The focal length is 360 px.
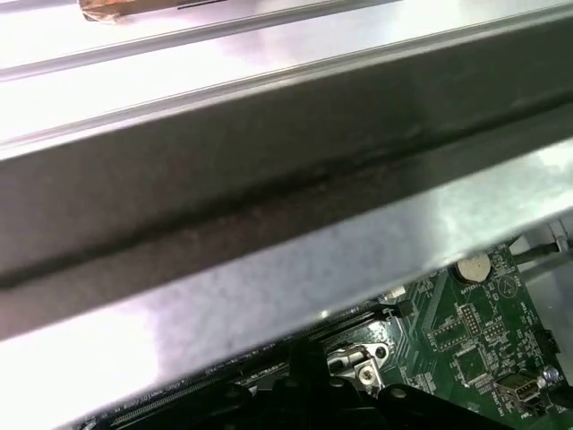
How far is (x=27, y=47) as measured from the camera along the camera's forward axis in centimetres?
19.6

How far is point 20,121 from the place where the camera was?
18.7 centimetres

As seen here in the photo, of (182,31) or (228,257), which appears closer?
(228,257)

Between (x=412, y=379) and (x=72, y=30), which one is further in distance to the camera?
(x=72, y=30)

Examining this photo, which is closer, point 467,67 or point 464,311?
point 467,67

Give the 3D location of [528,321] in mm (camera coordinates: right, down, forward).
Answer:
(138, 57, 198)

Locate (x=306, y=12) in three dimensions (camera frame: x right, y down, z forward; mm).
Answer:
(14, -137, 232)

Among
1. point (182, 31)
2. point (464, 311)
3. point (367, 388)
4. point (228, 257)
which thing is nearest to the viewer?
point (228, 257)

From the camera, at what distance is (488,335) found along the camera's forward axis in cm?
19.2

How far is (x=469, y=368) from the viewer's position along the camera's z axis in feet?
0.613

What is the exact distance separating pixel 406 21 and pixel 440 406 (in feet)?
0.814

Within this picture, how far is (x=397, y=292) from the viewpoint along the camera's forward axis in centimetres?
17.0

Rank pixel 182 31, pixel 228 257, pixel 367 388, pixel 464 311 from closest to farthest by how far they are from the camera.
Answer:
pixel 228 257, pixel 367 388, pixel 464 311, pixel 182 31

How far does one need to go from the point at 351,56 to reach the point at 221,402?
21.9 cm

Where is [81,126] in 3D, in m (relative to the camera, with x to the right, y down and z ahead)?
(-0.111, -0.051, 0.192)

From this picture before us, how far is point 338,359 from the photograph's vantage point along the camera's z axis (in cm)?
17.2

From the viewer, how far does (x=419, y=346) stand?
184 mm

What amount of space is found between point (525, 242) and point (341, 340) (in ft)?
0.469

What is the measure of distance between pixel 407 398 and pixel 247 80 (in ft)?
0.626

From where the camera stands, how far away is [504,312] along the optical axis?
0.645 feet

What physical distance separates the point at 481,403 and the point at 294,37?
239 mm

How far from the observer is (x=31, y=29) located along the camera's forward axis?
198mm

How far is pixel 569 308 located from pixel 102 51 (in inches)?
12.72
